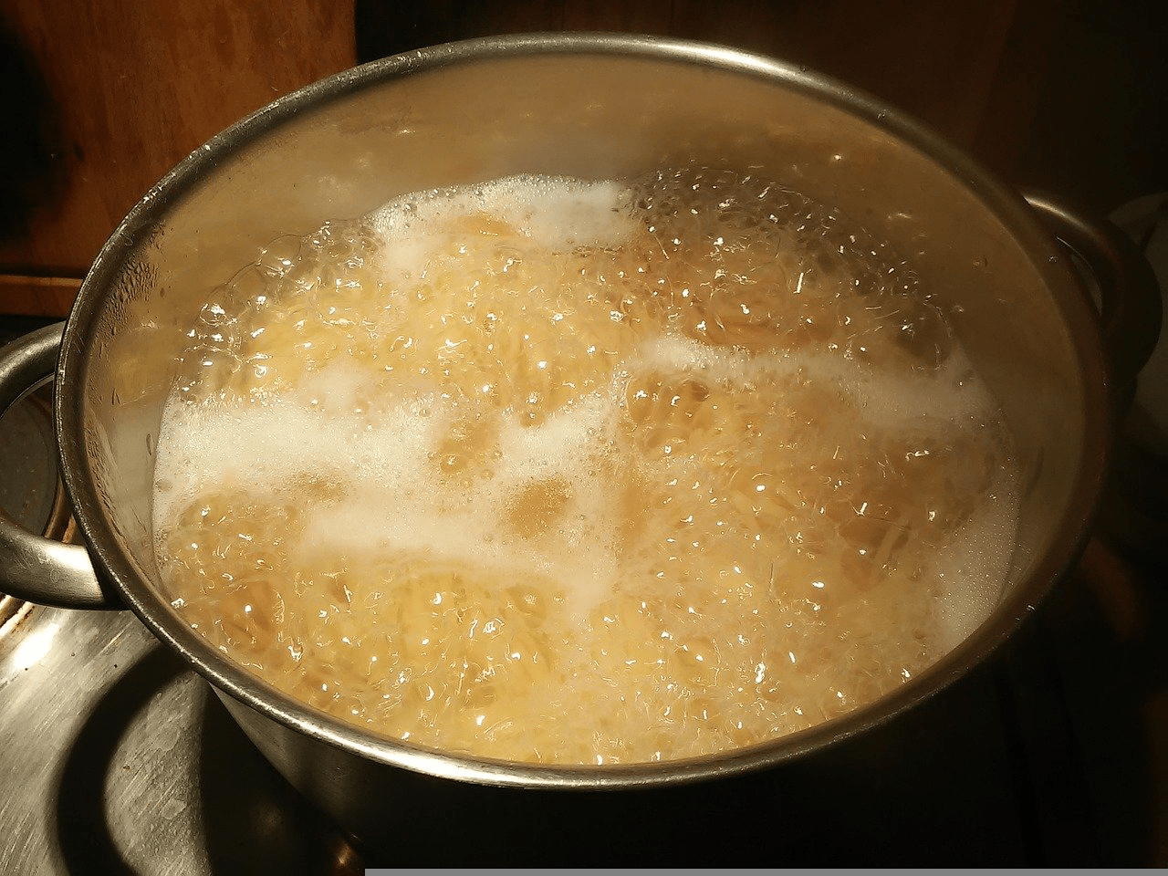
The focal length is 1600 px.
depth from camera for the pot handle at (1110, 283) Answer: I'd estimate 0.414 m.
